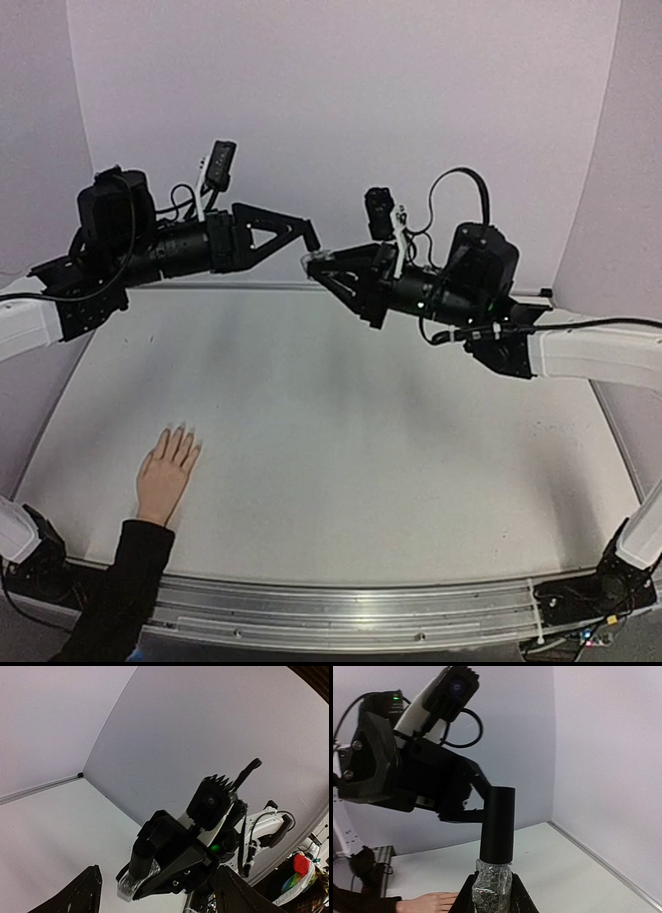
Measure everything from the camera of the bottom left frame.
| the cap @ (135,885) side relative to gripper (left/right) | left |
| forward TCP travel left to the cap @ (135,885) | 1.2 centimetres |
